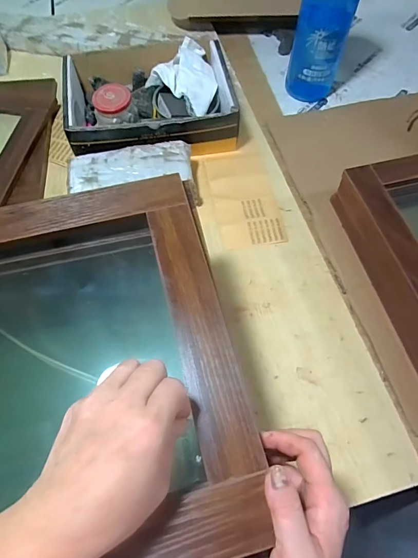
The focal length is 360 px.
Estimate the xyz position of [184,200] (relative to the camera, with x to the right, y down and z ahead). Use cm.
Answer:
(-2.6, -8.4, 38.4)

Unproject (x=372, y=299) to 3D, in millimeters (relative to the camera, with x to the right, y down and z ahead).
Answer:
(257, 32, 569)

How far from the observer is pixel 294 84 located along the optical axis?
78.9 cm

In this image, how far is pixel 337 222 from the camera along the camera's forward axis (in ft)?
2.14

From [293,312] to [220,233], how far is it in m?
0.18

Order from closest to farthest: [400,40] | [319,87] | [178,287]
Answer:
[178,287] → [319,87] → [400,40]

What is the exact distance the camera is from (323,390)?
501 millimetres

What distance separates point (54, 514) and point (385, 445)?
421 mm

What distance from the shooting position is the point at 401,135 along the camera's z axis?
0.76 meters

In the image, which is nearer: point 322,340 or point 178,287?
point 178,287

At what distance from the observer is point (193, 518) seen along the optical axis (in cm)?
25.1

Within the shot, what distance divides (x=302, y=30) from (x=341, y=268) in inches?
18.79

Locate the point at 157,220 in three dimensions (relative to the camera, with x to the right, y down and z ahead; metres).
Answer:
(-0.052, -0.060, 0.371)

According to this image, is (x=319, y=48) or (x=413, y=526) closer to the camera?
(x=319, y=48)

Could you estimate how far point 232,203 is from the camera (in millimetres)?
651

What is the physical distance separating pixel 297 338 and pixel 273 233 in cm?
18.7

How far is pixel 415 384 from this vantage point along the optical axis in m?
0.51

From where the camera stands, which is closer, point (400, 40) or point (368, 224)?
point (368, 224)

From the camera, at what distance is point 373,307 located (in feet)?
1.85

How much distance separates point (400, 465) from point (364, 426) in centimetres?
5.7

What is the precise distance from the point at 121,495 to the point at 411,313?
450mm

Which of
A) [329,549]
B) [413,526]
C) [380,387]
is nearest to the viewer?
[329,549]

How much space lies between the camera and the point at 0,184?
633 mm
